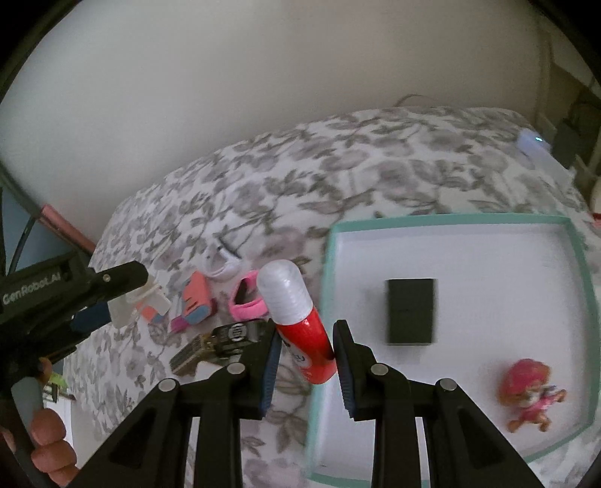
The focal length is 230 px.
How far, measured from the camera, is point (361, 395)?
0.068 metres

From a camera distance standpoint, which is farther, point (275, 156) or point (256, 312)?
point (275, 156)

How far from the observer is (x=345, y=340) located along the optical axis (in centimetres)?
9.5

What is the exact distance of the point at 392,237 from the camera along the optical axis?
218 millimetres

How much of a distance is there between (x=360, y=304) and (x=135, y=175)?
778 millimetres

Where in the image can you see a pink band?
(245,300)

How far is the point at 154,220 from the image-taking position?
436 mm

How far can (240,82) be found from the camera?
0.351 metres

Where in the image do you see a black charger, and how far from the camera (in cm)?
(410,312), 15.8 cm

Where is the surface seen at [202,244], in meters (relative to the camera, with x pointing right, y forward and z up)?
(-0.152, 0.324, 0.030)

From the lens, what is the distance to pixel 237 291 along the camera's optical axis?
8.98 inches

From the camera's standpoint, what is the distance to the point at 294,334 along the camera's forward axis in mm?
93

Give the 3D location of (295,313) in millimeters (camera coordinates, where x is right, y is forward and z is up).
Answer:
(-3, 90, -19)

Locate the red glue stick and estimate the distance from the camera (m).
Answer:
(300, 322), 0.091 m

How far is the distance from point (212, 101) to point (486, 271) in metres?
0.569

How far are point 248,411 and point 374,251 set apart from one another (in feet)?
0.621

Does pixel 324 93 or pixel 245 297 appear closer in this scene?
pixel 245 297

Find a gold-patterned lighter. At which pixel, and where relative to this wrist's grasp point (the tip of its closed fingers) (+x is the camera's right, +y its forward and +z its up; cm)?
(190, 351), offset (-12.4, 8.7, -5.7)

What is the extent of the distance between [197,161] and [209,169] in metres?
0.095

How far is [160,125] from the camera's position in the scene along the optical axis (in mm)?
431

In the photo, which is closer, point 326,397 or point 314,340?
point 314,340

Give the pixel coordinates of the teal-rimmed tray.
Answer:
(578, 270)
